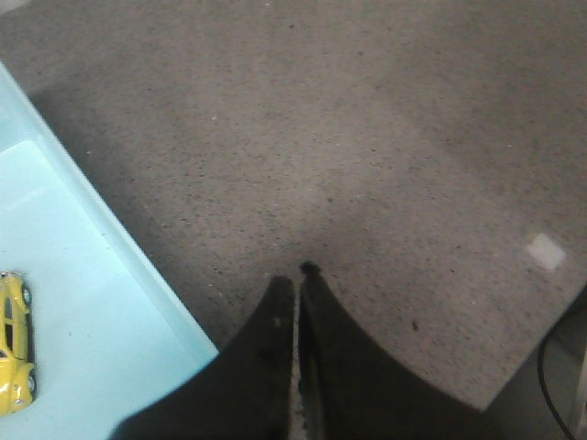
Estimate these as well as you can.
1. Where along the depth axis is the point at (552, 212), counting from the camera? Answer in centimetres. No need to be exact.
47 cm
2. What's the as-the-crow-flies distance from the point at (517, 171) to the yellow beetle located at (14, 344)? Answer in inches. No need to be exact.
19 in
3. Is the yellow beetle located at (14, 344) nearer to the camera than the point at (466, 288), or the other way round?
The yellow beetle located at (14, 344)
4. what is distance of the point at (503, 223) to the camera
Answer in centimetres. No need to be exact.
46 cm
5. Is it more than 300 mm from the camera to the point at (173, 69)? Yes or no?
Yes
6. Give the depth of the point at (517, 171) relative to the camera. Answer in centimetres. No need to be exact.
49 cm
